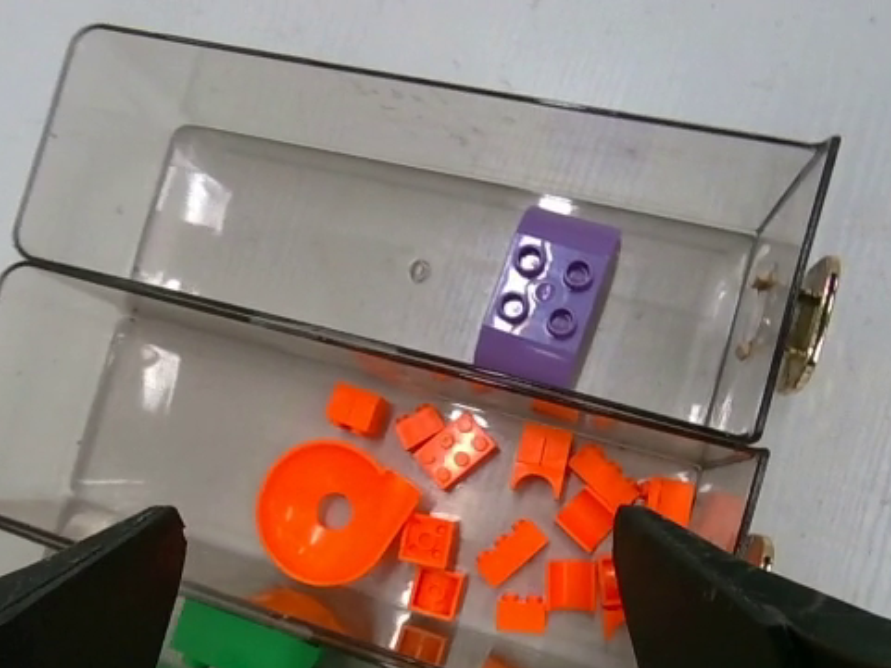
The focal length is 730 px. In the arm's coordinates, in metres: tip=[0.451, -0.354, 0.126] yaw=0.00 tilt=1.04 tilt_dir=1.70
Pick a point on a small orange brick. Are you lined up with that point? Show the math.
Small orange brick: pixel (428, 535)
Where the gripper would land if it went straight down: (459, 529)
Offset right in the image ≈ -0.010 m
Offset up in the image ≈ -0.002 m
Image right, in the arm's axes = (cos(yaw), sin(yaw)) = (cos(0.00), sin(0.00)) = (1.000, 0.000)
Image up, in the arm's axes = (-sin(yaw), cos(yaw)) = (0.000, 1.000)
Move = offset right × image right + offset up × image up = -0.010 × (1.000, 0.000) + (-0.002) × (0.000, 1.000) = (-0.010, -0.002) m
Target = tip + move = (0.451, -0.354) + (-0.010, -0.002) = (0.441, -0.356) m
Length of the move = √((-0.010)² + (-0.002)²) = 0.010 m
Lined up (within 0.02 m)? 0.010 < 0.02, so yes
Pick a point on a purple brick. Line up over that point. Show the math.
Purple brick: pixel (560, 261)
Where the gripper would land if it went straight down: (459, 529)
Offset right in the image ≈ 0.035 m
Offset up in the image ≈ 0.083 m
Image right, in the arm's axes = (cos(yaw), sin(yaw)) = (cos(0.00), sin(0.00)) = (1.000, 0.000)
Image up, in the arm's axes = (-sin(yaw), cos(yaw)) = (0.000, 1.000)
Move = offset right × image right + offset up × image up = 0.035 × (1.000, 0.000) + 0.083 × (0.000, 1.000) = (0.035, 0.083) m
Target = tip + move = (0.451, -0.354) + (0.035, 0.083) = (0.486, -0.271) m
Length of the move = √(0.035² + 0.083²) = 0.090 m
Already lined up (within 0.02 m)? 0.090 ≥ 0.02, so no
